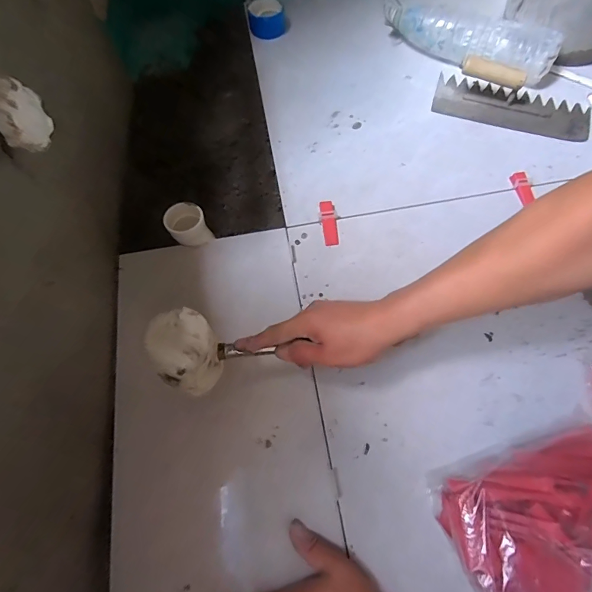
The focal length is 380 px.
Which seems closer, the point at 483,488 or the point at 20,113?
the point at 20,113

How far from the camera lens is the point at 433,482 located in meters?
0.456

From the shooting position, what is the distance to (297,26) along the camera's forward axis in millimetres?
755

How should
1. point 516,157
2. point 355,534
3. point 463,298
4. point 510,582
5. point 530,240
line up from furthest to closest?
point 516,157
point 355,534
point 510,582
point 463,298
point 530,240

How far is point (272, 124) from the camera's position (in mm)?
671

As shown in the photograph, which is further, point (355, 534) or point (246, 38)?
point (246, 38)

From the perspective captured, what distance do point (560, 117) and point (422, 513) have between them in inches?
27.05

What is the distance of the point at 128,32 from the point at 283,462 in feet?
2.608

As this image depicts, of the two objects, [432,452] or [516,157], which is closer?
[432,452]

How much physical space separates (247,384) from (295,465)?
11.1 cm

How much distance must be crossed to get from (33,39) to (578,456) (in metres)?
0.789

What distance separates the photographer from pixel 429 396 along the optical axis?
49.1 centimetres

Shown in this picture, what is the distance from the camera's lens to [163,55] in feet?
2.452

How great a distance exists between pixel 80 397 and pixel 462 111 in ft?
2.388

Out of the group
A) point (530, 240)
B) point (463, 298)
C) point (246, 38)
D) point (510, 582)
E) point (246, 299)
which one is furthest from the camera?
point (246, 38)

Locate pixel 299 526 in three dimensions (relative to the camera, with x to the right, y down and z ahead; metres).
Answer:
(0.006, 0.248, 0.442)

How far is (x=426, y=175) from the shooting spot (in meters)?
0.618

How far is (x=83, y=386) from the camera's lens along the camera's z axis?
44.9 cm

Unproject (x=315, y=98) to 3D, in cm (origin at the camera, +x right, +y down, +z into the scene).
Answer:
(3.8, -37.1, 68.4)

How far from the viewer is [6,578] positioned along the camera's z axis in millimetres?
338

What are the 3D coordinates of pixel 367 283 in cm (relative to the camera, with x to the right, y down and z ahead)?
(10.6, -2.0, 54.8)

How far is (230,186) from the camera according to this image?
653 millimetres

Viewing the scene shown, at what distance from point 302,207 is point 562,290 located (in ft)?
1.265
